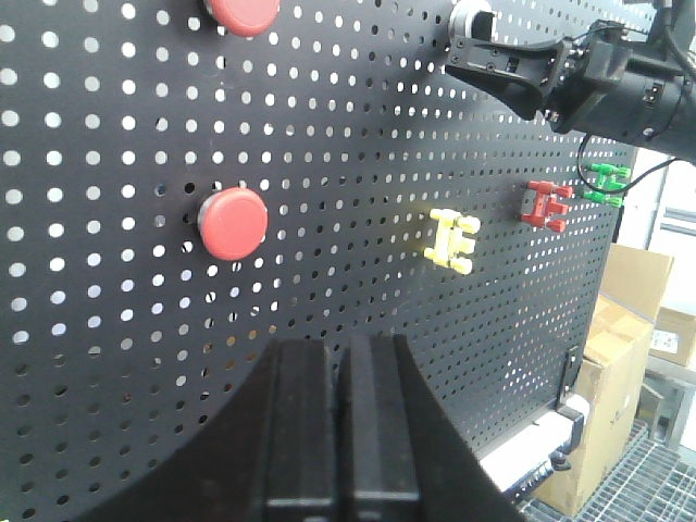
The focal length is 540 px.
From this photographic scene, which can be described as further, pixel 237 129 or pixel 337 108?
pixel 337 108

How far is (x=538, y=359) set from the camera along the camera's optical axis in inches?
26.73

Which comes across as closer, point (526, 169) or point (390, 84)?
point (390, 84)

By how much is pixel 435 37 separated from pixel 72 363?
0.30 metres

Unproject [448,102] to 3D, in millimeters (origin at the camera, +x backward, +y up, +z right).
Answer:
(-409, 103, 87)

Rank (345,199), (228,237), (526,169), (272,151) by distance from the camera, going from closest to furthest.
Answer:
(228,237) → (272,151) → (345,199) → (526,169)

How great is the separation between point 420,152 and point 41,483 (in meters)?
0.31

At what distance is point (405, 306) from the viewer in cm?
44.1

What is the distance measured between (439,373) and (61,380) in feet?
1.14

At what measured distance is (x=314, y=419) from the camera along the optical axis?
0.09 meters

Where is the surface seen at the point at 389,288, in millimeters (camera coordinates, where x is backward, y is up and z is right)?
(-419, -40, 43)

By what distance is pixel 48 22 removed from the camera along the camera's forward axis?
21.3cm

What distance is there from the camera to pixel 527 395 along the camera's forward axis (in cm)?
68.7

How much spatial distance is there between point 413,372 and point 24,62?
0.655 ft

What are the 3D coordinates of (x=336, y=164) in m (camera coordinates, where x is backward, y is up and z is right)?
(-0.343, 0.047, 0.001)

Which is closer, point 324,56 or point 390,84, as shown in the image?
point 324,56

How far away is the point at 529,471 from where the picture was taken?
65.7 centimetres

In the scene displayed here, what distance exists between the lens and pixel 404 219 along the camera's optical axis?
40.8 cm

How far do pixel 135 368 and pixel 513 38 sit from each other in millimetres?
383

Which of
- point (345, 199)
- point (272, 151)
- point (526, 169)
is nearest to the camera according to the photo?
point (272, 151)

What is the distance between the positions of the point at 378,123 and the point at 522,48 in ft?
0.34

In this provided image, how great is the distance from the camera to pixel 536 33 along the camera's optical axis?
47.2cm

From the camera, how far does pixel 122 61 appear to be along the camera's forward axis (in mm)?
236
